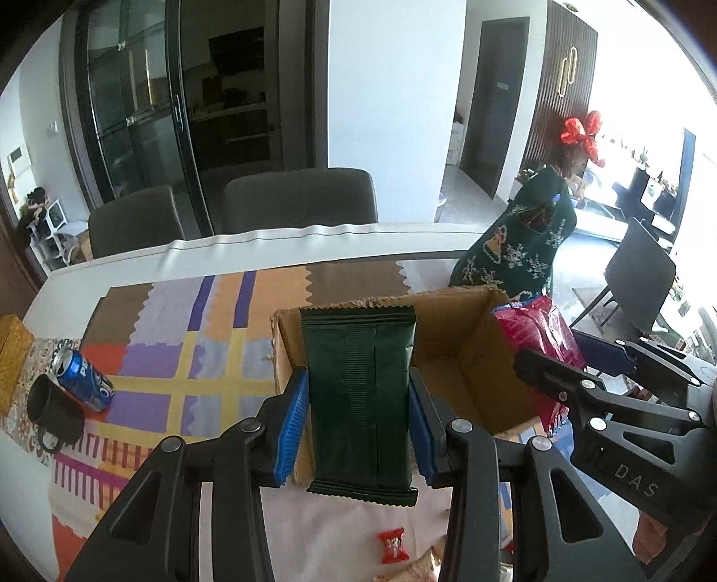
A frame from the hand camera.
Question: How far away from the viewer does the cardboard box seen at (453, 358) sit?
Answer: 0.36 m.

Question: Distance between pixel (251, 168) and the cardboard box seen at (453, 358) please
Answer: 3.09 m.

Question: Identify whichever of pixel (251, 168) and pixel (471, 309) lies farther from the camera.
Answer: Pixel (251, 168).

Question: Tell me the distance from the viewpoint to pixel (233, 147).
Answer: 2.57 m.

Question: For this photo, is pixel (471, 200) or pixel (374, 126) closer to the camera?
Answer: Pixel (374, 126).

